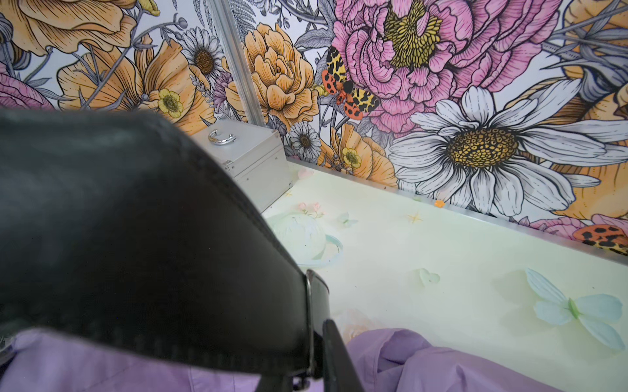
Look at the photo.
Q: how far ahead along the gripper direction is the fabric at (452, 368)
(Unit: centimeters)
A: 8.5 cm
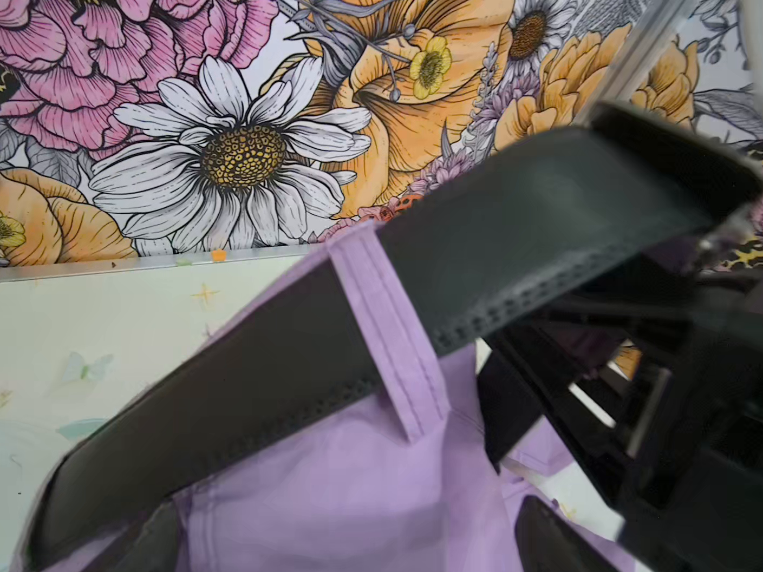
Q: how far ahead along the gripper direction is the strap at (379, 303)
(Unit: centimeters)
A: 1.0 cm
